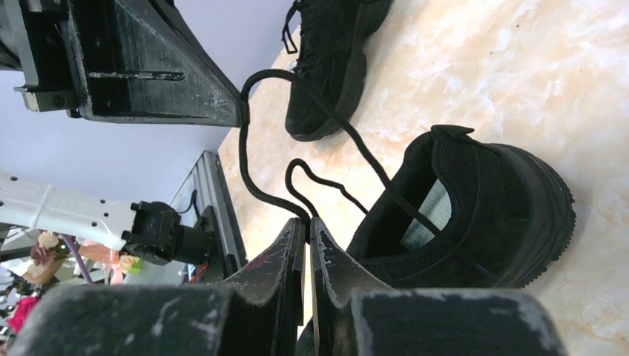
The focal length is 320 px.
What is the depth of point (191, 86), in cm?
16.0
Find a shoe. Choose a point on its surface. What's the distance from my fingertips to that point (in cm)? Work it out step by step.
Where the fingertips would meet: at (305, 224), depth ≈ 14.9 cm
Shoe: at (492, 196), depth ≈ 17.8 cm
Ahead = object depth - fingertip depth = 17.8 - 14.9 = 2.9 cm
Right of the fingertips ≈ 10.3 cm
Down from the fingertips ≈ -1.2 cm
Total distance = sqrt(ahead^2 + right^2 + down^2) = sqrt(2.9^2 + 10.3^2 + (-1.2)^2) = 10.8 cm
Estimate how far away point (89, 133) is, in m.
0.692
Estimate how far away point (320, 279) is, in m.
0.081
